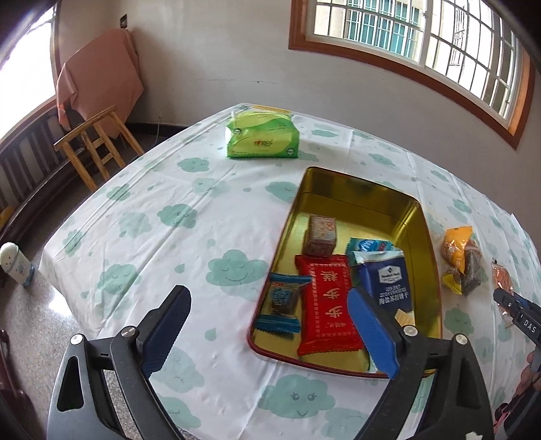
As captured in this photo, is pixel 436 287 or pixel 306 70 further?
pixel 306 70

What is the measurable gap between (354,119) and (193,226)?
1.14 m

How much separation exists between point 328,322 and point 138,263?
0.22 m

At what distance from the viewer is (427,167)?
0.43 metres

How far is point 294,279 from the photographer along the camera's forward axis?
201mm

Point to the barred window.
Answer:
(415, 40)

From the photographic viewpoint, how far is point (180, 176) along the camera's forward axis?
1.078 ft

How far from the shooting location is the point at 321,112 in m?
1.08

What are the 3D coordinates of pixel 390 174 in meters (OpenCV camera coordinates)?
(0.252, -0.115, 0.370)

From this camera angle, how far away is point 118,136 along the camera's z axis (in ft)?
5.37

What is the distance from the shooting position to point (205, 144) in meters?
0.41

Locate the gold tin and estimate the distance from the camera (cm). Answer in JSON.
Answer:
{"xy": [419, 230], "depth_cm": 22.5}

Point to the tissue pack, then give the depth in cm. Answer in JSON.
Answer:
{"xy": [262, 135], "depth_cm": 34.3}

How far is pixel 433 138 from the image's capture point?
2.705ft

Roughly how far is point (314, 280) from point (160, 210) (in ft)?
0.76

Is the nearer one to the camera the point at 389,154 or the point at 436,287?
the point at 436,287

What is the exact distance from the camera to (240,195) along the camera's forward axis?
299 mm

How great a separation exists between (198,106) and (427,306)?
1.80 meters

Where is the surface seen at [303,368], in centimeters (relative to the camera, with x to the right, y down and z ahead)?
(3.1, 12.5, 15.7)

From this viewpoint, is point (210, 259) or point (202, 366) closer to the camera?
point (202, 366)
